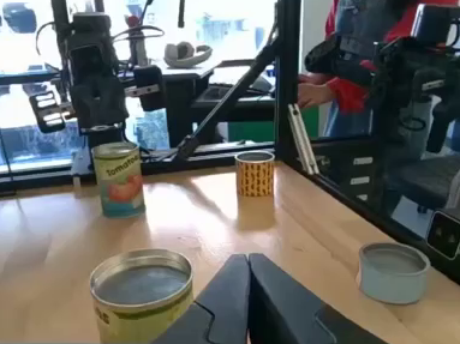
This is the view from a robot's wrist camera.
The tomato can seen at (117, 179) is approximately 2.6 inches in width.
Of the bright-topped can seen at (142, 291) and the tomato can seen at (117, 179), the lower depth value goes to the bright-topped can.
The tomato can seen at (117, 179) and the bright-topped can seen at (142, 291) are 13.3 inches apart.
